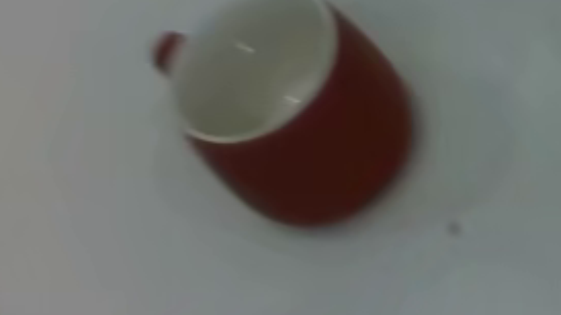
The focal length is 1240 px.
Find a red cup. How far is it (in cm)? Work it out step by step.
Pixel: (342, 127)
Edge pixels: (199, 152), (390, 63)
Size in pixels = √((390 − 199)² + (152 − 63)²) = 211 px
True size ≈ 9.6 cm
Distance = focal length × true size ÷ size in pixels = 1240 × 9.6 ÷ 211 = 56.4 cm
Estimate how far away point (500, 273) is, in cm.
53.8
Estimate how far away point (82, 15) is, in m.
0.696
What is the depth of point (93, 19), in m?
0.691
